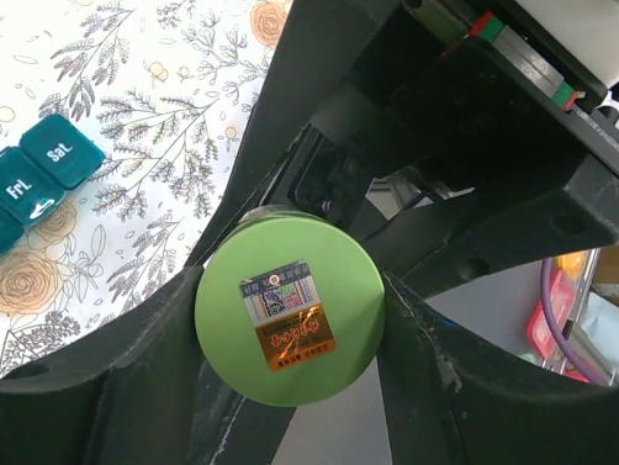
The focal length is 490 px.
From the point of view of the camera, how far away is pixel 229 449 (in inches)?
14.73

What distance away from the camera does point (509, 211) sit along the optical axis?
0.13m

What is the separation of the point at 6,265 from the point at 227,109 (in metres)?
0.18

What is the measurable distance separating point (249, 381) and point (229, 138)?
0.27 meters

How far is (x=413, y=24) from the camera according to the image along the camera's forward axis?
12.4 centimetres

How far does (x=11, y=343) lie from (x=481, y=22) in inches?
11.61

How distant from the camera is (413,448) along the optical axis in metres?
0.10

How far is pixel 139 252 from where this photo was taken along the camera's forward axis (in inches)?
12.73

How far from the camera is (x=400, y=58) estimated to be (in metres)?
0.14

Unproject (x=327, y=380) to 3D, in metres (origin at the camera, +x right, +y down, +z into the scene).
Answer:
(0.005, 0.038, 0.127)

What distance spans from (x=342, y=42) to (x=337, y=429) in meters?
0.40

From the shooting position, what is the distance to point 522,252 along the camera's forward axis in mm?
135

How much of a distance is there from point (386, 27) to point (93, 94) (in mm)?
235

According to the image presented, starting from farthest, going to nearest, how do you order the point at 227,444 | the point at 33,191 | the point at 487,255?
1. the point at 227,444
2. the point at 33,191
3. the point at 487,255

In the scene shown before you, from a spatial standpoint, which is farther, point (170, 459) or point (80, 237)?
point (80, 237)

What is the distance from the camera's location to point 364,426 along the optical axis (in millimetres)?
469

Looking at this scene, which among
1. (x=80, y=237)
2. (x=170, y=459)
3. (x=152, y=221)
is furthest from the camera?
(x=152, y=221)

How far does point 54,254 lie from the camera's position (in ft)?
0.95

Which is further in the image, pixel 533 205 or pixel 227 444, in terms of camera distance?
pixel 227 444

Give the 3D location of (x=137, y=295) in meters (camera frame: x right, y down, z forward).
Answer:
(-0.116, 0.042, 0.324)

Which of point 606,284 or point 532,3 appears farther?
point 606,284

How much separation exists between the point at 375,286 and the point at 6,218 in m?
0.22

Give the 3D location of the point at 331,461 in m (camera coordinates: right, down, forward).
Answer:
(0.020, 0.210, 0.445)
